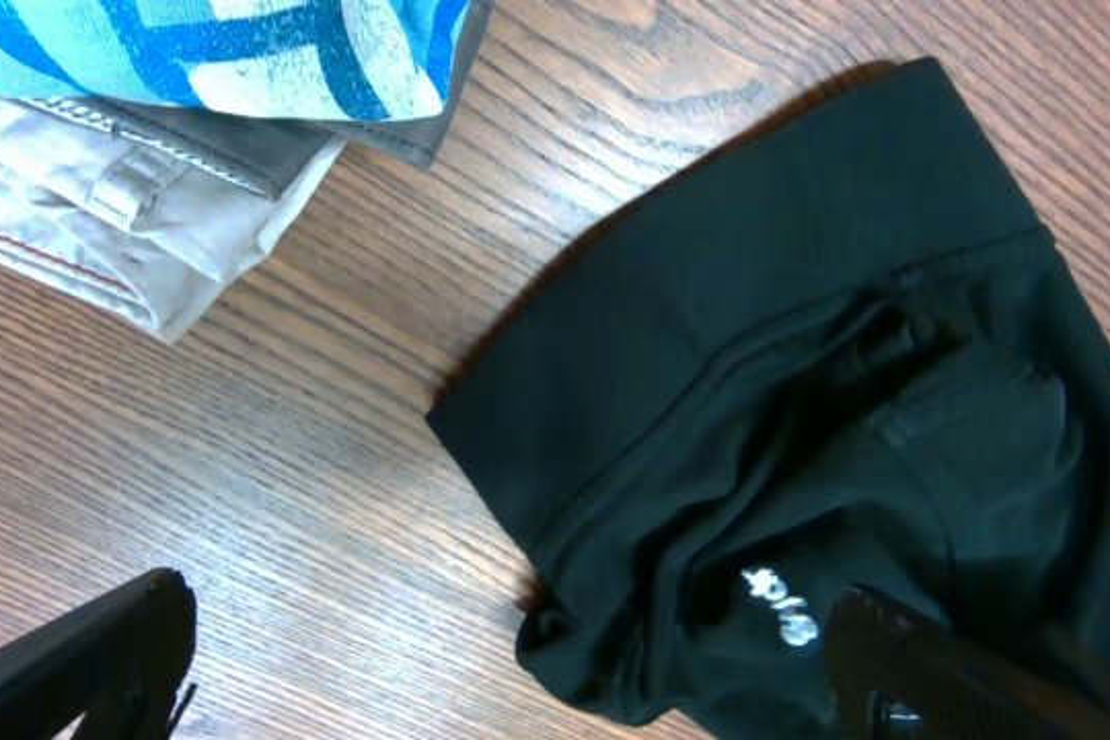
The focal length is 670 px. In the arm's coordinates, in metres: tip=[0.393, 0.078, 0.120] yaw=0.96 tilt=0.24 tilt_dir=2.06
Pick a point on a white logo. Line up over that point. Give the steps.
White logo: at (769, 588)
Going straight down, the gripper lands at: (470, 390)
Offset right in the image ≈ 0.091 m
Offset up in the image ≈ -0.058 m
Image right, in the arm's axes = (cos(yaw), sin(yaw)) = (cos(0.96), sin(0.96)) = (0.574, 0.819)
Image up, in the arm's axes = (-sin(yaw), cos(yaw)) = (-0.819, 0.574)
Move = offset right × image right + offset up × image up = 0.091 × (0.574, 0.819) + (-0.058) × (-0.819, 0.574) = (0.100, 0.041) m
New position = tip + move = (0.393, 0.078) + (0.100, 0.041) = (0.493, 0.119) m
Length of the move = √(0.100² + 0.041²) = 0.108 m
Lined up to begin with (within 0.02 m)? 0.108 ≥ 0.02, so no
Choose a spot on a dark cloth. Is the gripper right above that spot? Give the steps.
Dark cloth: at (802, 391)
Going straight down, the gripper lands at: (470, 390)
Offset right in the image ≈ 0.105 m
Offset up in the image ≈ -0.001 m
Image right, in the arm's axes = (cos(yaw), sin(yaw)) = (cos(0.96), sin(0.96)) = (0.574, 0.819)
Image up, in the arm's axes = (-sin(yaw), cos(yaw)) = (-0.819, 0.574)
Move = offset right × image right + offset up × image up = 0.105 × (0.574, 0.819) + (-0.001) × (-0.819, 0.574) = (0.061, 0.085) m
New position = tip + move = (0.393, 0.078) + (0.061, 0.085) = (0.454, 0.163) m
Length of the move = √(0.061² + 0.085²) = 0.105 m
Lined up (within 0.02 m)? 0.105 ≥ 0.02, so no
